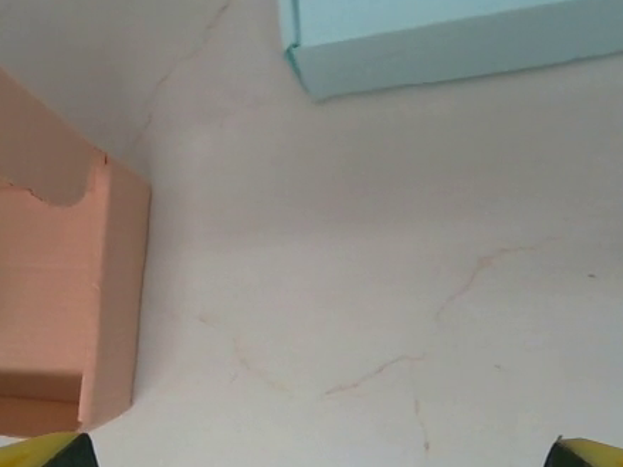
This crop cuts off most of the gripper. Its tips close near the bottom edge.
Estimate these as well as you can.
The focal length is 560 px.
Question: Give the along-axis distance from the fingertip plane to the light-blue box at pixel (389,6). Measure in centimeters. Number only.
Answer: 14.8

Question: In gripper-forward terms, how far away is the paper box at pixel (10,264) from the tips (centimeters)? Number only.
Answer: 16.9

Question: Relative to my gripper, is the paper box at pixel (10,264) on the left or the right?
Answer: left

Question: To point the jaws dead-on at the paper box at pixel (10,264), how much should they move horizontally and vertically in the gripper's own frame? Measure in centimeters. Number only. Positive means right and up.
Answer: [-14.9, -4.8]

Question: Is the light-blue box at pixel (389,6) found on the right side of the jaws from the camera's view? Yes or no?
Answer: yes

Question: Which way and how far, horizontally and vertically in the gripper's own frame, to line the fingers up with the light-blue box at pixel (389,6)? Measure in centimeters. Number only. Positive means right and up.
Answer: [2.4, 6.6]

